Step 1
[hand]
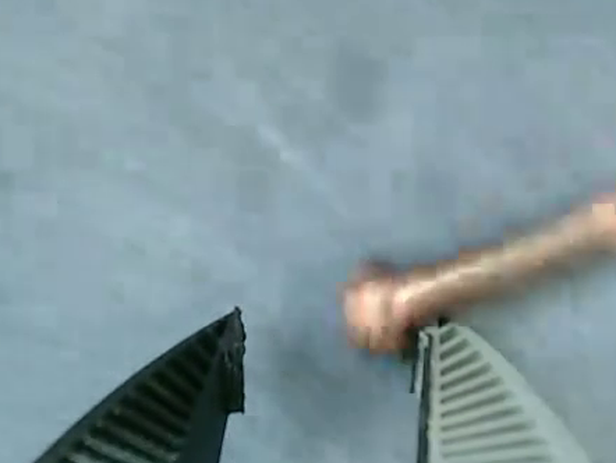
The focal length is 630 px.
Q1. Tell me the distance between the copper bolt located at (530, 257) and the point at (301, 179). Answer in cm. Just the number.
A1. 4.5

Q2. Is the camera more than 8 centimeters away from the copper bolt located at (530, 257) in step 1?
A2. yes

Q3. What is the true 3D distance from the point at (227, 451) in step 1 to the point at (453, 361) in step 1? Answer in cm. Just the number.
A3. 5.8

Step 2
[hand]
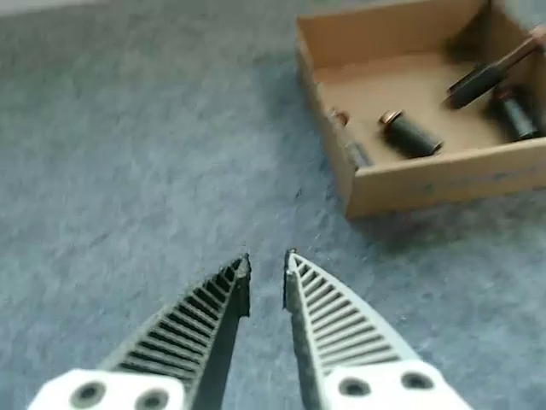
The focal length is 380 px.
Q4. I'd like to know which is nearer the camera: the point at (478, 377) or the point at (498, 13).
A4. point at (478, 377)

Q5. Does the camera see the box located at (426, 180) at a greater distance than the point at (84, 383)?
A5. yes

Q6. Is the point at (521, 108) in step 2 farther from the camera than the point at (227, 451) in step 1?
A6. yes

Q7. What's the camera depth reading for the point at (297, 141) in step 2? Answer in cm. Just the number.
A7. 27.8

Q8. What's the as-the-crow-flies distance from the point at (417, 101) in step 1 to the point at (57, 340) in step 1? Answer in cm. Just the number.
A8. 9.4

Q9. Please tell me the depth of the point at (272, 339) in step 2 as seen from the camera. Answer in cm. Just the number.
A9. 20.4

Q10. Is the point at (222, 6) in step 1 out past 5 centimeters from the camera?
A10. yes

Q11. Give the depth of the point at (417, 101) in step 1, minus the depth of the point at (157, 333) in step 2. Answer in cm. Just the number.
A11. 2.3

